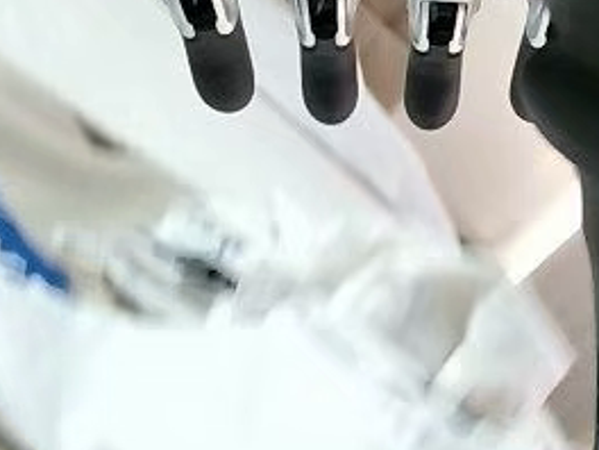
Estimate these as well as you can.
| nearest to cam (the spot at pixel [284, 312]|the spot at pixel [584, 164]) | spot at pixel [584, 164] |
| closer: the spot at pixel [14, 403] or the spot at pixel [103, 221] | spot at pixel [14, 403] |
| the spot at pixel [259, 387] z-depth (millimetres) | 250 |
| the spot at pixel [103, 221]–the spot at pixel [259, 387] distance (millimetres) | 136 |
